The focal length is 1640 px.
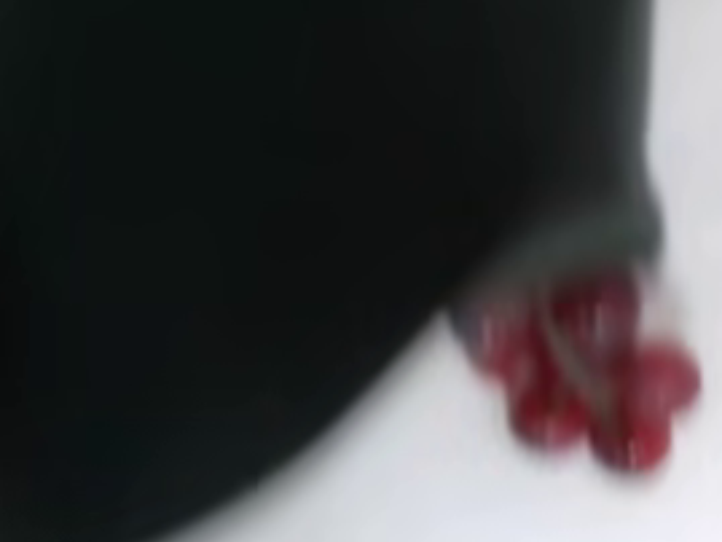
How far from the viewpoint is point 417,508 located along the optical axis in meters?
0.338

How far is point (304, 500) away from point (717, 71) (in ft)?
0.404

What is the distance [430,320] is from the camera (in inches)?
13.38

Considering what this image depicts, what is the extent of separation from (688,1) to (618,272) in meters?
0.058

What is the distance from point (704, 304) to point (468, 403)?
5.4 centimetres

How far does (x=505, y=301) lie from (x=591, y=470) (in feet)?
0.132

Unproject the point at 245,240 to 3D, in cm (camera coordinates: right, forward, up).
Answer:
(-2.3, 33.4, 0.6)

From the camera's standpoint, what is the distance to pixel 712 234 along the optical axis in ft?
1.120

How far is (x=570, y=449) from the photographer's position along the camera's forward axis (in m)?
0.343

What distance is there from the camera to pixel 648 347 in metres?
0.342

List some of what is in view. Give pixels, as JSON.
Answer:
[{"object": "blurred pouch", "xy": [218, 73]}]

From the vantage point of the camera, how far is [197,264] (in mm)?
334

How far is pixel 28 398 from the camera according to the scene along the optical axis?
1.107 feet

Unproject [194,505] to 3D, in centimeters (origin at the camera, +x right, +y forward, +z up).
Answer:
(-3.4, 34.0, -4.8)

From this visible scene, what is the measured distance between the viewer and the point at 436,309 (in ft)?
1.112
